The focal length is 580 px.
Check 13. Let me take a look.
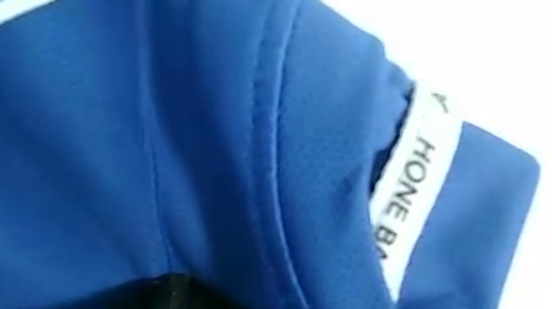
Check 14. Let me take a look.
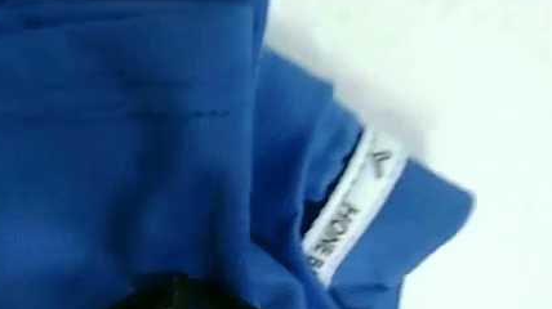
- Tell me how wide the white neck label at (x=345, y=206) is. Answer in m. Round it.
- ~0.01 m.
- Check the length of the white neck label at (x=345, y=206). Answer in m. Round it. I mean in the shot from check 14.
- ~0.03 m.
